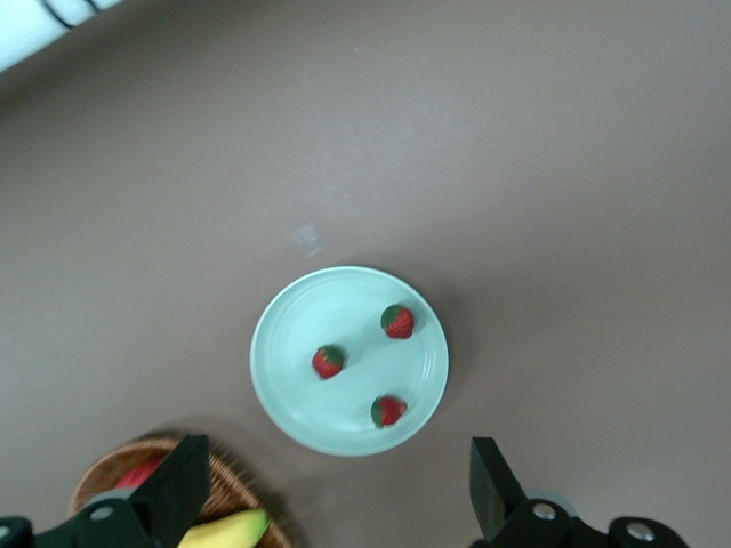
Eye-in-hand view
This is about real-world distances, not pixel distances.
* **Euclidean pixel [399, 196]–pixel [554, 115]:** 16.5 cm.
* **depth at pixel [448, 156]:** 42.9 cm.
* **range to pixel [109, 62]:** 42.9 cm.
